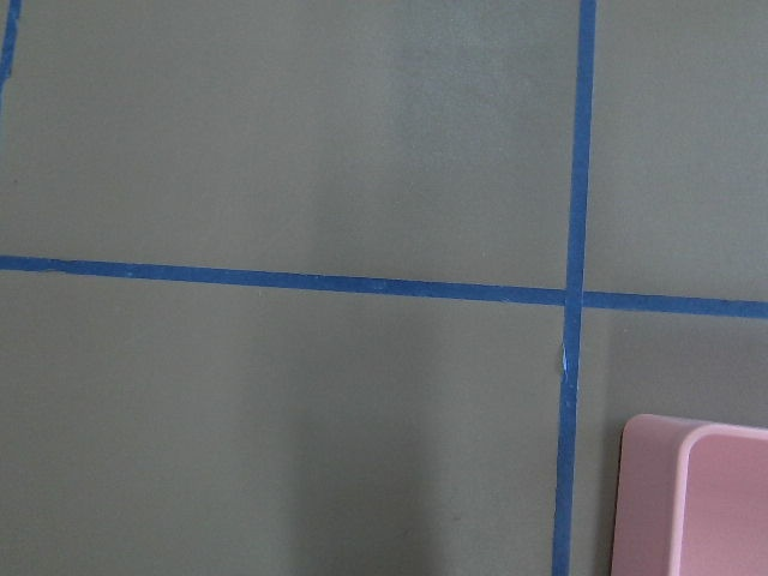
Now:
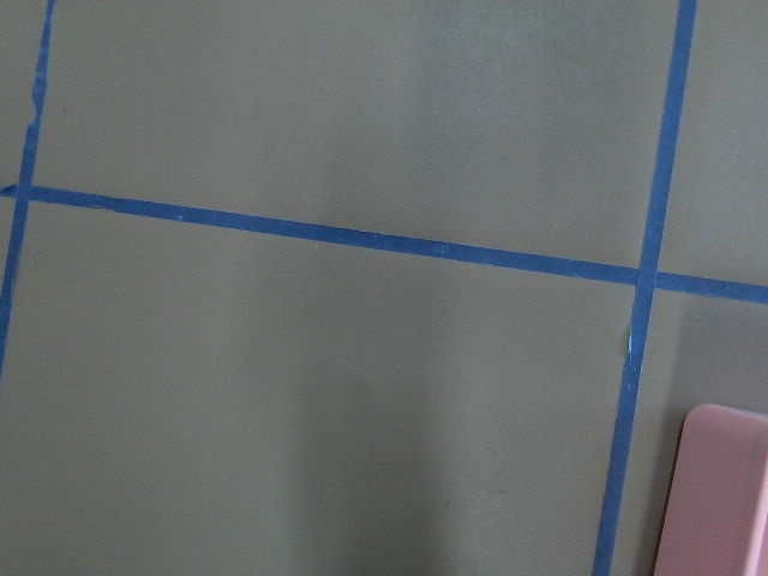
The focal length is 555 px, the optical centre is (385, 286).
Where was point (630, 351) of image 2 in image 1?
[565, 368]
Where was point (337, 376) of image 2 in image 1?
[289, 416]
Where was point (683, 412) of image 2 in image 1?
[621, 423]
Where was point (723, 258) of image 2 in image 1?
[642, 273]
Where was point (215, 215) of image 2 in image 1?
[163, 269]
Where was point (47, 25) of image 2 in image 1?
out of view
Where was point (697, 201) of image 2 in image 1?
[613, 222]
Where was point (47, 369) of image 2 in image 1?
[6, 432]
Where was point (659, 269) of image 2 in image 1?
[584, 288]
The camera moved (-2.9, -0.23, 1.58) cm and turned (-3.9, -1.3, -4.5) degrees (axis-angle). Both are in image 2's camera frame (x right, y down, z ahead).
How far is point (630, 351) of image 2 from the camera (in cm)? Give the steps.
In image 1: (565, 368)
Lens distortion: small
With the camera's turn undone = (565, 368) rotated by (3.9, 1.3, 4.5) degrees = (572, 345)
Shift in x = 572 - 630 = -58 px
Pixels from centre = 572 - 385 = 187 px
Depth = (focal length · move right - pixels from centre · move ahead) / shift = (555 · (-2.9) - 187 · 1.58) / (-58) = (-1609.5 - 295.46) / (-58) = -1904.96 / (-58) = 32.8 cm
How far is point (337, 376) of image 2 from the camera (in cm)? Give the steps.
In image 1: (289, 416)
Lens distortion: small
With the camera's turn undone = (289, 416) rotated by (3.9, 1.3, 4.5) degrees = (295, 369)
Shift in x = 295 - 337 = -42 px
Pixels from centre = 295 - 385 = -90 px
Depth = (focal length · move right - pixels from centre · move ahead) / shift = (555 · (-2.9) - (-90) · 1.58) / (-42) = (-1609.5 - (-142.2)) / (-42) = -1467.3 / (-42) = 34.9 cm
